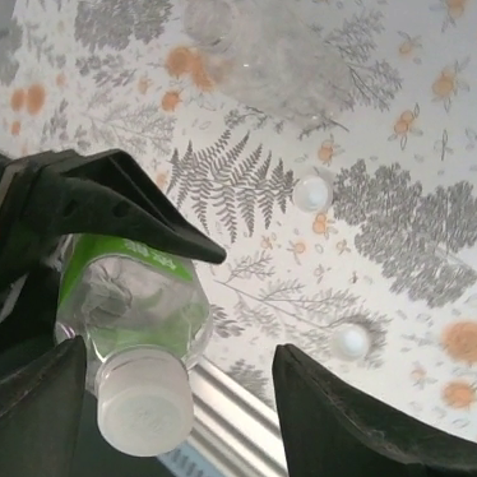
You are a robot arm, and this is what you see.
For my lab report, what is the width of the whitish bottle cap at (x=351, y=342) in mm? No need to be exact. Don't use digits.
Answer: Thirty-one millimetres.
How far is the whitish bottle cap at (x=351, y=342) from me, looking through this camera in mm? No need to be exact. Don't use digits.
Answer: Four hundred two millimetres.
